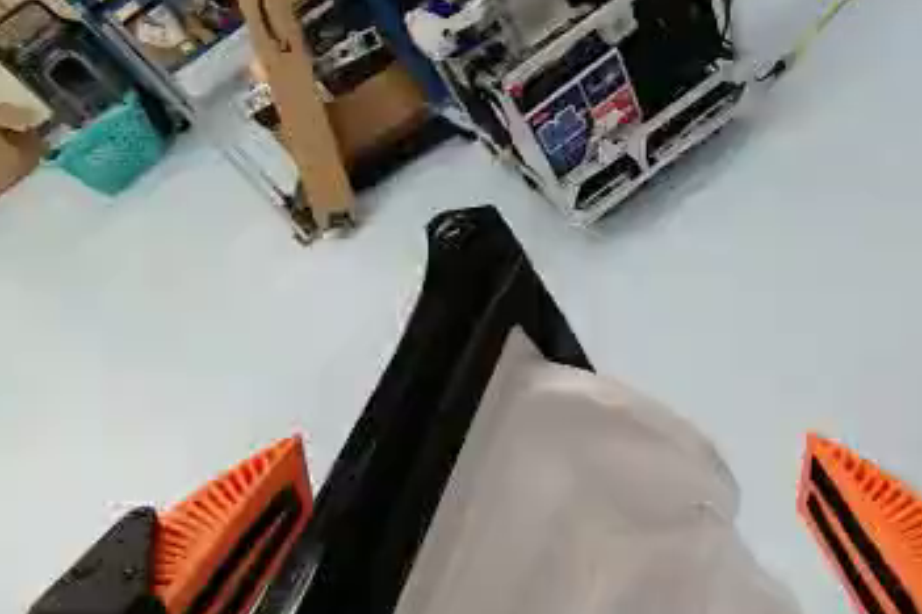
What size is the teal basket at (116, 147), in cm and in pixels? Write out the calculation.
True span: about 47.7 cm
Edges: (79, 179), (149, 120)
Span in the image = sqrt((149 - 79)^2 + (179 - 120)^2) = 92 px
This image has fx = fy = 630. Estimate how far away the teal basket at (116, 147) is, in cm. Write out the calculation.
Distance = focal length * true span / span in the image = 630 * 47.7 / 92 = 326.6 cm
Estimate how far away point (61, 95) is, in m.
3.450
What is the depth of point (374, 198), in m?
2.130
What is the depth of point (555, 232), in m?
1.587
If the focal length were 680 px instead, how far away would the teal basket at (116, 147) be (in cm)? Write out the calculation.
Distance = focal length * true span / span in the image = 680 * 47.7 / 92 = 352.6 cm
